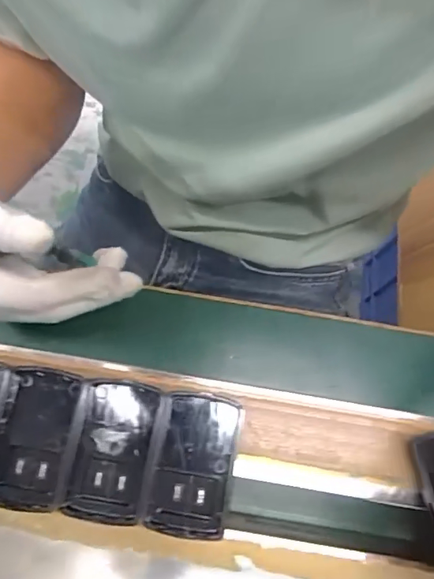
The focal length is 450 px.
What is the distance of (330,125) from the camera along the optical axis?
255 mm

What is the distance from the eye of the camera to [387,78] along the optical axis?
0.216 meters

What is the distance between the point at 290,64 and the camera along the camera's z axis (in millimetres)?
223

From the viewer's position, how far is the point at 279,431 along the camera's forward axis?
252 mm

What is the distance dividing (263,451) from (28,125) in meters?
0.305

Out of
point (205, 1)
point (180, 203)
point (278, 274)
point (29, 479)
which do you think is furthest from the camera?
point (278, 274)

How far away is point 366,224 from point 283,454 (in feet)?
0.941

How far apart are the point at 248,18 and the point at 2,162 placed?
9.07 inches

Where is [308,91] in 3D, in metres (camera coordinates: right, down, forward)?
(0.048, -0.103, 0.236)

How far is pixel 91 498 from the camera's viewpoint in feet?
0.779

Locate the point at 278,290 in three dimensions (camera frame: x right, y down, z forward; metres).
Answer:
(0.066, 0.001, 0.480)

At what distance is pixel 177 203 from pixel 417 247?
30.1 centimetres

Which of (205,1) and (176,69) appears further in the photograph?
(176,69)

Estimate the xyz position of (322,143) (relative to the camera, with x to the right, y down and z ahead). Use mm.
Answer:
(63, -87, 271)

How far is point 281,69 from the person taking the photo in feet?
0.746

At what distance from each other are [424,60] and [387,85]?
0.021 metres

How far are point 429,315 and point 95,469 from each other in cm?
40.4

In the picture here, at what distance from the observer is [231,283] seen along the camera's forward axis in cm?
48.2

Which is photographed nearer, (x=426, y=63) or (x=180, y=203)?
(x=426, y=63)

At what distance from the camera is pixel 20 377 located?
24.6 centimetres

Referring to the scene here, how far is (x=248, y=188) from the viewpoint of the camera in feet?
1.131

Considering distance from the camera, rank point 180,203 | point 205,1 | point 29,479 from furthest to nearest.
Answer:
point 180,203 → point 29,479 → point 205,1

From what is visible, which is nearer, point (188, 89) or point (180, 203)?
point (188, 89)
